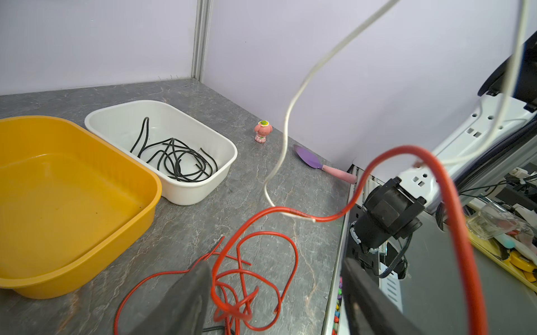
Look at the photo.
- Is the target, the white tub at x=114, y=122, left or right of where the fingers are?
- Left.
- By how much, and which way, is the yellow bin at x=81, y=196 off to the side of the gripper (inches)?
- 11.1 inches left.
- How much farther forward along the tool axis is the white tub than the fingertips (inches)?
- About 12.0 inches.
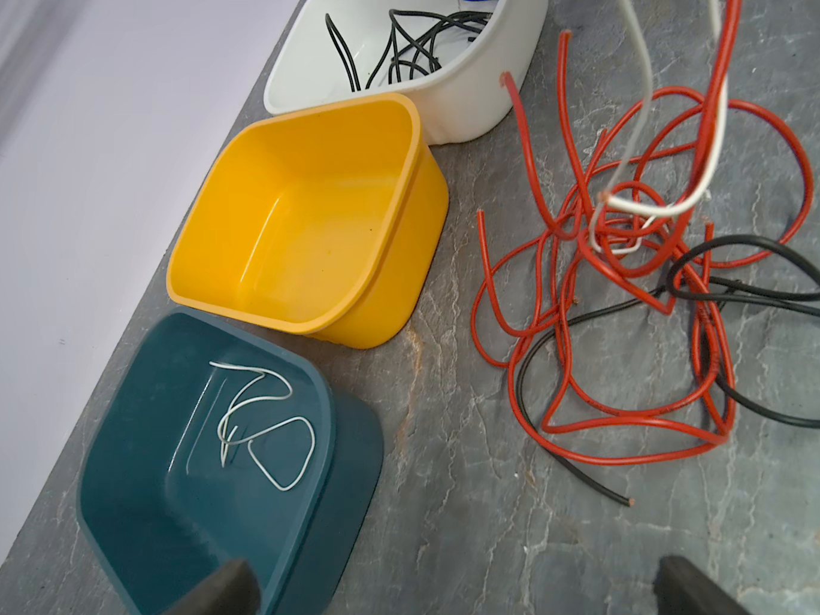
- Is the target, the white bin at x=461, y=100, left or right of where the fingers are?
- Right.
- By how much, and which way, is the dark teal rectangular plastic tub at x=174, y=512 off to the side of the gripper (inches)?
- 8.8 inches left.
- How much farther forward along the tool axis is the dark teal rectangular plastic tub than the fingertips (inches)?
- About 7.3 inches.
